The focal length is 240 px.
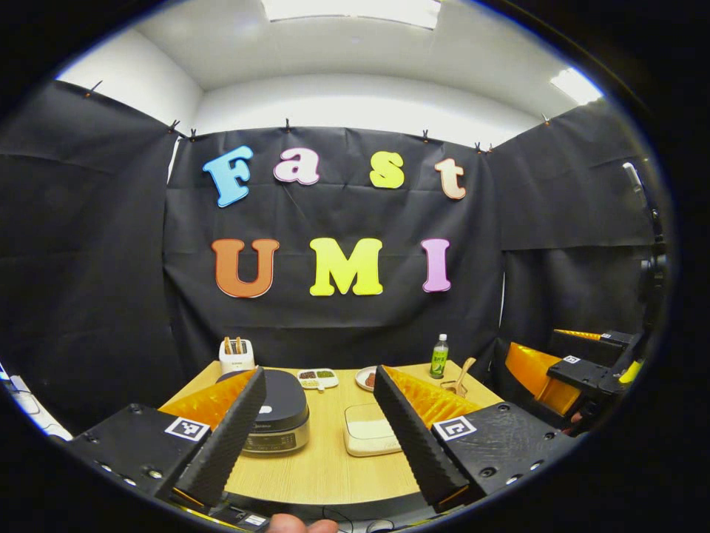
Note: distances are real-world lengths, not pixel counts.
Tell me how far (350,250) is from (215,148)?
3.156 feet

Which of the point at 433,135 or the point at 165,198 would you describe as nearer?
the point at 165,198

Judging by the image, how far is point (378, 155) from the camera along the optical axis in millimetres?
1096

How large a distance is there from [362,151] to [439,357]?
1.134 metres

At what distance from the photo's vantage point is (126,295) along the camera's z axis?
604 mm

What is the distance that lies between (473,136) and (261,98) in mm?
1540

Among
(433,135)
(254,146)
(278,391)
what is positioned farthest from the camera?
(433,135)

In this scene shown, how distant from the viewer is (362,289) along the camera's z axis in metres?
1.076

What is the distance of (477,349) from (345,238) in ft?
3.077

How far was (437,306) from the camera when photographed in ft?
3.631

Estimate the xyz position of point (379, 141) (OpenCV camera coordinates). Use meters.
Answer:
(0.150, -0.764, 1.104)

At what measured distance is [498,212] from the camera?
109.9 cm

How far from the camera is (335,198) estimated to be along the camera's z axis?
41.83 inches

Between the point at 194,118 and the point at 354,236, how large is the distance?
5.502ft

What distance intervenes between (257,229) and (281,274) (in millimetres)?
264

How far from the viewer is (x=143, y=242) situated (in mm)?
713

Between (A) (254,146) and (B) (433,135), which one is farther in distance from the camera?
(B) (433,135)

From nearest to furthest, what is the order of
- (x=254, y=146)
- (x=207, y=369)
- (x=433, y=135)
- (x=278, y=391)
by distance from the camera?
(x=278, y=391), (x=207, y=369), (x=254, y=146), (x=433, y=135)

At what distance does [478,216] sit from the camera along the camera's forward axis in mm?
1110

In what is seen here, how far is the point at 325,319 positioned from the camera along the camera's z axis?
1.030 metres

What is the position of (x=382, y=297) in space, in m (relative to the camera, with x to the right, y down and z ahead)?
(0.131, 0.162, 1.088)

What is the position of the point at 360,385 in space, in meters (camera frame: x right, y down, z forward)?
(0.031, 0.477, 0.742)

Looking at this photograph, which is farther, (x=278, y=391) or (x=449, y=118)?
(x=449, y=118)
